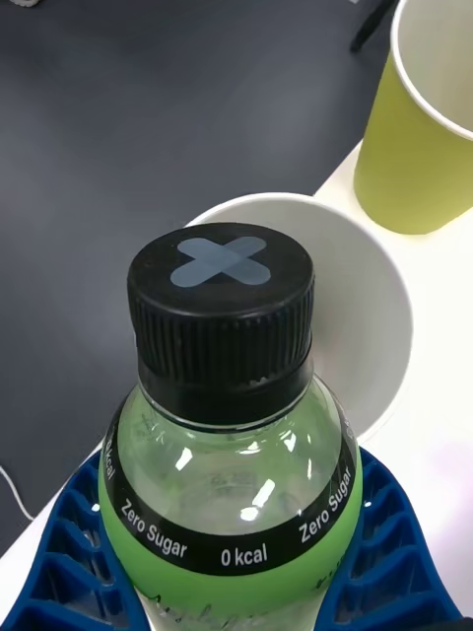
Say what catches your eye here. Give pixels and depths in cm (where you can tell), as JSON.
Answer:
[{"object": "gray bin", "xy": [366, 315], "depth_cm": 35.5}, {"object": "black cap", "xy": [222, 315]}, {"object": "plastic bottle", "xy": [232, 434]}, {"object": "green bin", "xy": [419, 129], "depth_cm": 34.4}]

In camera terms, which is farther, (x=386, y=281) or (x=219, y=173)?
(x=219, y=173)

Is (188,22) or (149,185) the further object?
(188,22)

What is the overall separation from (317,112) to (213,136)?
0.405 m

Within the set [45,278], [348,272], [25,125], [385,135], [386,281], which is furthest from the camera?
[25,125]

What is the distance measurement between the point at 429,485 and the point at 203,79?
5.156 feet

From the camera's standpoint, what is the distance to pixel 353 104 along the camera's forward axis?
145.7cm

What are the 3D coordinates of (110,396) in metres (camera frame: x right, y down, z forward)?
(-0.402, 0.257, 1.250)

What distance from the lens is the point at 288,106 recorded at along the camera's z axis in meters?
1.460

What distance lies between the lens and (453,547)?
1.488 feet

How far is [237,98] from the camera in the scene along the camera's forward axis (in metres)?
1.476

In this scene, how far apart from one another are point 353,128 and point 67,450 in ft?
4.921

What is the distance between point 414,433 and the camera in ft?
1.584

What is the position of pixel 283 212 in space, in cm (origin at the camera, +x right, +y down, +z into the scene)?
(4.0, -8.8, 32.4)

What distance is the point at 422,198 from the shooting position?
43.7cm

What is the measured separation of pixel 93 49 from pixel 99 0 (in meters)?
0.243

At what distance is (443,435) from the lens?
1.577ft

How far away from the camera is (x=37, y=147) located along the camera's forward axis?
57.03 inches
